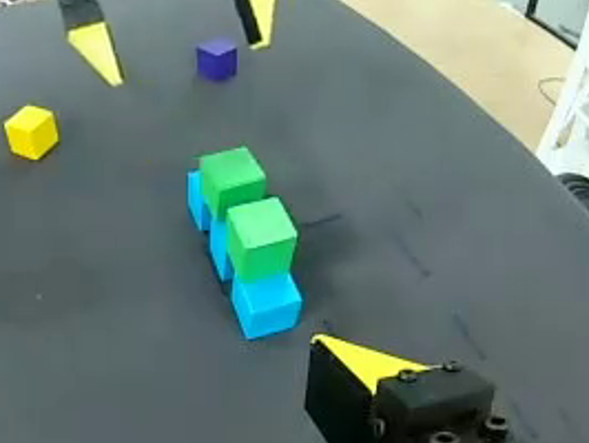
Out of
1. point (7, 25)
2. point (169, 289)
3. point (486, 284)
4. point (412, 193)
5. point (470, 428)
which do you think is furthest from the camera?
point (7, 25)

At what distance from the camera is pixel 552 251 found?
1.132 ft

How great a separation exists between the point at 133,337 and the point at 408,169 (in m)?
0.256

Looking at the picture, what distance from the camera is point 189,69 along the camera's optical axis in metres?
0.455

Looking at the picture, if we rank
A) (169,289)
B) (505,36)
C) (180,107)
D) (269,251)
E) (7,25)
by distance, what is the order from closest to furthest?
(269,251) → (169,289) → (180,107) → (7,25) → (505,36)

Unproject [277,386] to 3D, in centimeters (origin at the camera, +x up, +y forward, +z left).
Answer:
(-8.9, 24.4, 0.5)

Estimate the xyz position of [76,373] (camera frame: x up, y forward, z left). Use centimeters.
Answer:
(-8.6, 22.5, 11.3)

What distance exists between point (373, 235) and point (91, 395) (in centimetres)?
21.1

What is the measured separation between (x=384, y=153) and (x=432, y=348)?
0.595 feet

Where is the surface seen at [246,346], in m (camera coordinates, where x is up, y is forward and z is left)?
(-0.070, 0.257, 0.024)

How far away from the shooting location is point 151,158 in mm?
353

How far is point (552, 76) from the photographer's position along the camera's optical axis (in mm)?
2355

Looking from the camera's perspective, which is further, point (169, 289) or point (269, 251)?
point (169, 289)

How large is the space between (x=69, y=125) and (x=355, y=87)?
0.283 metres

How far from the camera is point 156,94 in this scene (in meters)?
0.417

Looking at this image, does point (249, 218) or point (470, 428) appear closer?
point (470, 428)

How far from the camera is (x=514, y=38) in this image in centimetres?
265.8

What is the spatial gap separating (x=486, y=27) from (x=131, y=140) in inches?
116.24

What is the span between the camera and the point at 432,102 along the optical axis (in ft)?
1.541

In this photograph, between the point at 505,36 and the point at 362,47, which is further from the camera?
the point at 505,36

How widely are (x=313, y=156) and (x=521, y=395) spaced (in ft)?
0.801

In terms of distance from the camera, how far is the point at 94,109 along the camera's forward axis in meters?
0.388

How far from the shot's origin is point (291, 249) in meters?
0.245
